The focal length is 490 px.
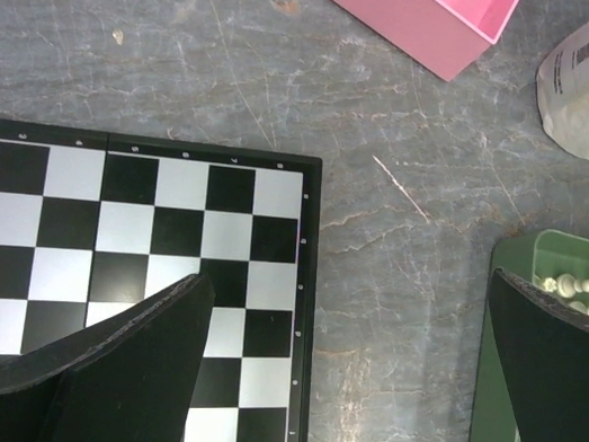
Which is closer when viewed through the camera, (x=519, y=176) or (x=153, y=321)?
(x=153, y=321)

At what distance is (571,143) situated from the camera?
39.5cm

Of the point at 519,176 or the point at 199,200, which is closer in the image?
the point at 199,200

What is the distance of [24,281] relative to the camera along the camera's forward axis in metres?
0.311

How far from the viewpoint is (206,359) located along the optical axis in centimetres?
32.1

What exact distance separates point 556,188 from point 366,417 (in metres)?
0.254

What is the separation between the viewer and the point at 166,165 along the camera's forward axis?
335 mm

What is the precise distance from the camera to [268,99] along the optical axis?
1.215 ft

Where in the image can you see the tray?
(501,401)

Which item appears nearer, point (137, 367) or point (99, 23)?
point (137, 367)

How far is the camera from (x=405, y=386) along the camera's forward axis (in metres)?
0.357

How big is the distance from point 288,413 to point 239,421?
0.106 ft

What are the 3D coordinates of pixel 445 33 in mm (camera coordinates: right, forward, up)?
(111, 346, 138)

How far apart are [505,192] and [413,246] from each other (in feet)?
0.321

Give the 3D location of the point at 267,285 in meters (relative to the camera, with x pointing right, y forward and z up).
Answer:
(-0.017, 0.334, -0.044)

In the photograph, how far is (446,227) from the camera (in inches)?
14.97

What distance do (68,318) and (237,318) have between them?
10.0cm

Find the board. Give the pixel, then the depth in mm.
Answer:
(130, 231), 325 mm

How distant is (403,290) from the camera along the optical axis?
14.45 inches
